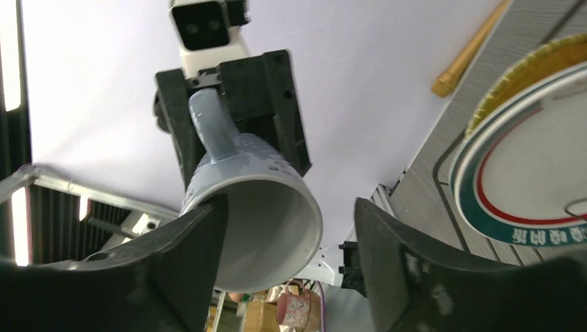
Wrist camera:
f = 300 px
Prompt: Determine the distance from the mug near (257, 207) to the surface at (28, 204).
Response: roughly 3173 millimeters

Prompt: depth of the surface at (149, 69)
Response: Roughly 704 millimeters.

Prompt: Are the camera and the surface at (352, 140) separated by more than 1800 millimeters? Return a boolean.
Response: false

